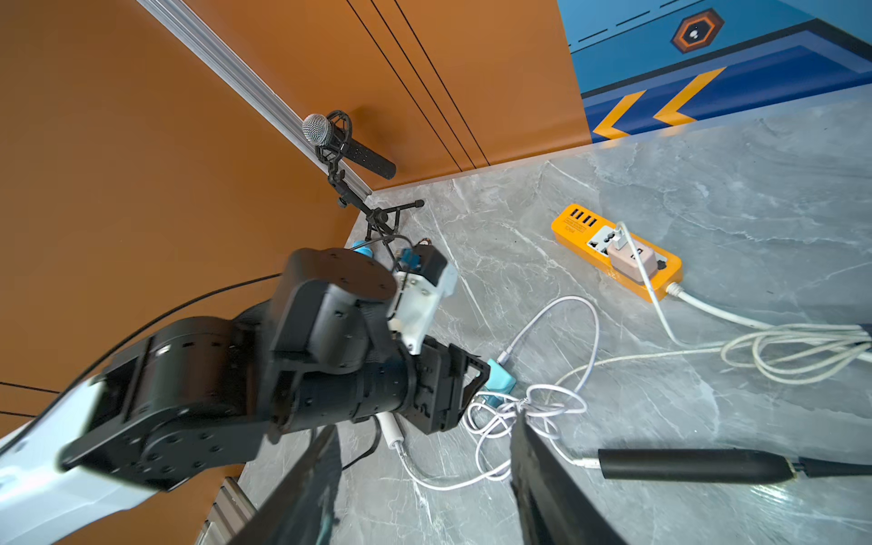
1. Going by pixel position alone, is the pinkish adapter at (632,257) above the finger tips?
yes
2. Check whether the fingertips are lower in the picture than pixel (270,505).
no
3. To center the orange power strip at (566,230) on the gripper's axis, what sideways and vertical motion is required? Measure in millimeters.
194 right; 64 down
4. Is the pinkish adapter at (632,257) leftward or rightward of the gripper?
right
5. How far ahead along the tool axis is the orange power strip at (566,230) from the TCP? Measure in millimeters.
348
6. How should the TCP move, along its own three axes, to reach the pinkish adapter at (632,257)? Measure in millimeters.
216 right; 49 down; 232 forward
